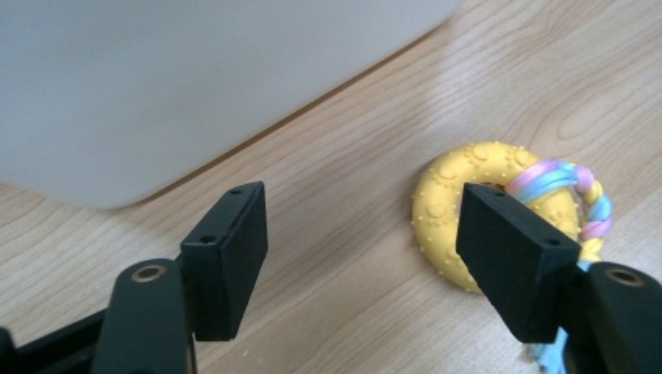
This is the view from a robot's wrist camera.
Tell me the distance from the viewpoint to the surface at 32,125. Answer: 9.8 centimetres.
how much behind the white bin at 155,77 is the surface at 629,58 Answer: 8.2 centimetres.
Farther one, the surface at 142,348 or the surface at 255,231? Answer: The surface at 255,231.
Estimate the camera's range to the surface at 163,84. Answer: 11.3 centimetres.
